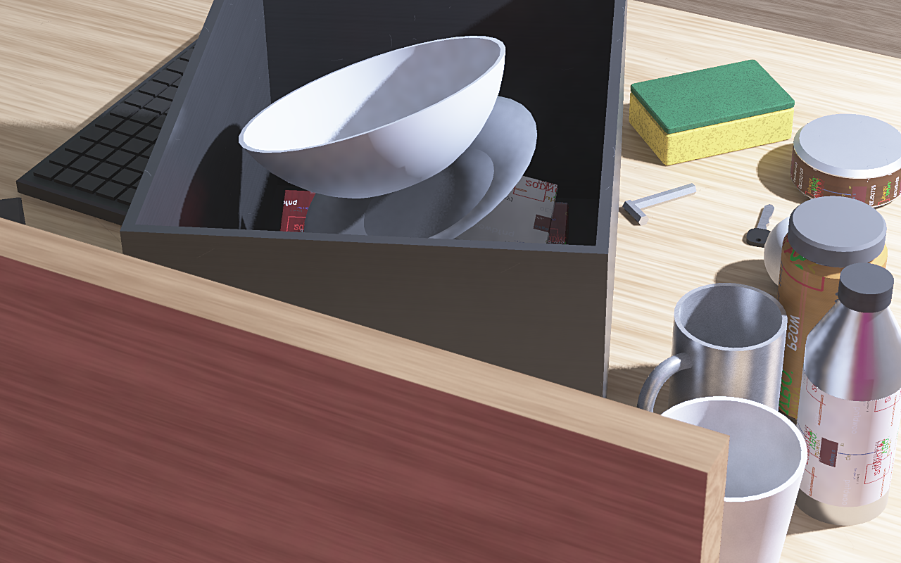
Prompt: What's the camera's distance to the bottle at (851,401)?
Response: The bottle at (851,401) appears at a camera distance of 1.16 meters.

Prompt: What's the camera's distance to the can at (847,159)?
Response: The can at (847,159) appears at a camera distance of 1.47 meters.

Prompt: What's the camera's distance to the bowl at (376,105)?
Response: The bowl at (376,105) appears at a camera distance of 1.31 meters.

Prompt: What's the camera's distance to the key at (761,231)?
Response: The key at (761,231) appears at a camera distance of 1.46 meters.

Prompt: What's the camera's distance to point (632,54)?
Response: Point (632,54) appears at a camera distance of 1.67 meters.

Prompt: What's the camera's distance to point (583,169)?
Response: Point (583,169) appears at a camera distance of 1.48 meters.

